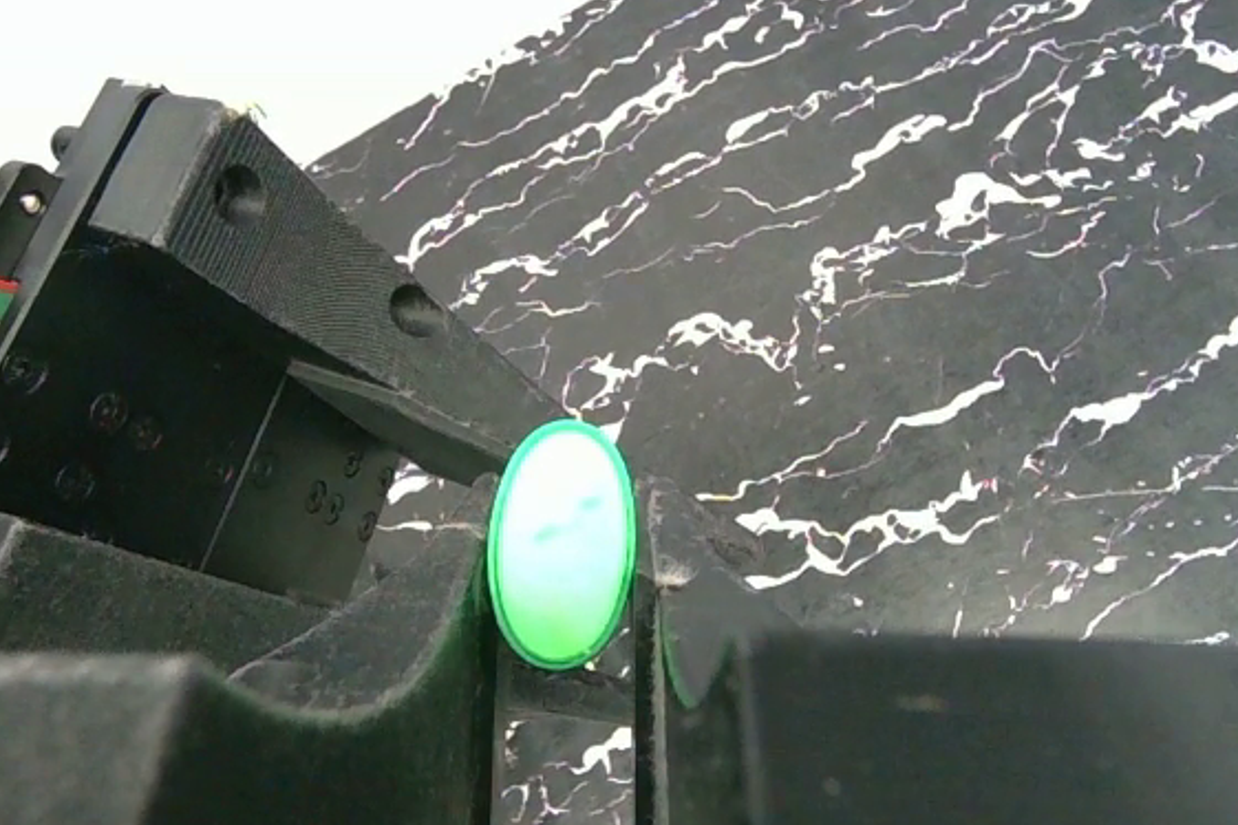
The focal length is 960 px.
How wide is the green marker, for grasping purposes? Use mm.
16 millimeters
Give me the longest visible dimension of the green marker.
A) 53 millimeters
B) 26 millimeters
B
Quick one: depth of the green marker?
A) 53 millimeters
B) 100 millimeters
B
